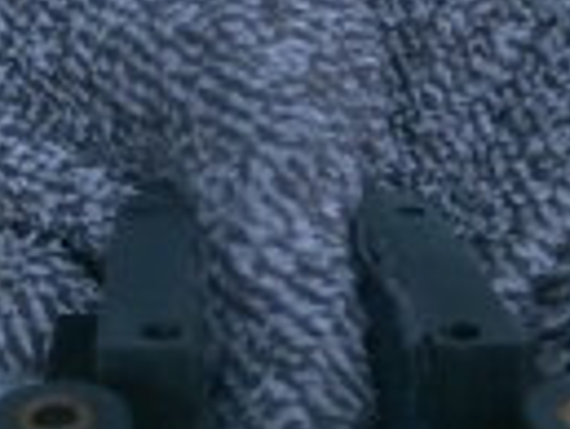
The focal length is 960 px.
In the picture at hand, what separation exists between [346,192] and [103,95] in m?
0.027

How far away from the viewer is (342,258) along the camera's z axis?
89 mm

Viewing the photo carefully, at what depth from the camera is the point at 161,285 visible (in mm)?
80

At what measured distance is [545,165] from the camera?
0.107m

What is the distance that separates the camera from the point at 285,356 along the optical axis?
0.083m

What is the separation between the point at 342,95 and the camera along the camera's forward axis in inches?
3.88

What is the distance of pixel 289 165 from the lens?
9.2 centimetres

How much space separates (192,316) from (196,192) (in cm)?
1.8

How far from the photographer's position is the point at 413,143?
0.107 meters

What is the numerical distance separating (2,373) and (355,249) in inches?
1.36

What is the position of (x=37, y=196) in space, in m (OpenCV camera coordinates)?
(-0.025, -0.002, 0.094)

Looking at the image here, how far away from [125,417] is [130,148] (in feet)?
0.116

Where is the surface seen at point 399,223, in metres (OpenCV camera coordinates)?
(0.010, 0.001, 0.091)

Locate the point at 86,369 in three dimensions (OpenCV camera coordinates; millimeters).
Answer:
(-17, 13, 82)

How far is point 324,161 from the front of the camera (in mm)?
93

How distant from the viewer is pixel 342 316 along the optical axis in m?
0.086
